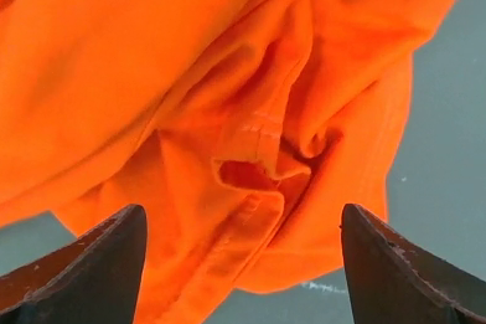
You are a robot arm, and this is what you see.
If the gripper moves 48 millimeters in the direction it points, is it still short of the cloth at column 268, row 26, or not? Yes or no?
=> yes
Sideways, where's the cloth at column 268, row 26 compared to the fingertips? In millimetres, please.
=> right 9 millimeters
